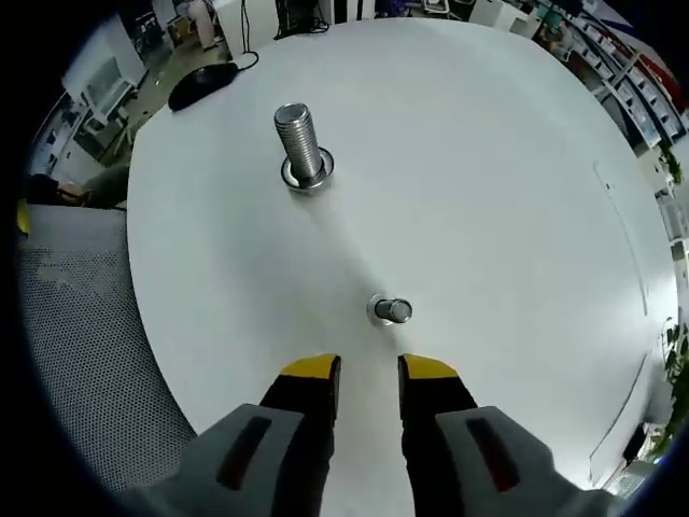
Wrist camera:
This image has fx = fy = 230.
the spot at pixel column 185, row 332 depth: 5 inches
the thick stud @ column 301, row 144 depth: 4 inches
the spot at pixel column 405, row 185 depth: 6 inches
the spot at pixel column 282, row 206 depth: 6 inches
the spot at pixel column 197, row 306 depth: 5 inches
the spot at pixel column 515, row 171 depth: 7 inches
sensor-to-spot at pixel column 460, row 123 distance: 7 inches
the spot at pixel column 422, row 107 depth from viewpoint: 7 inches
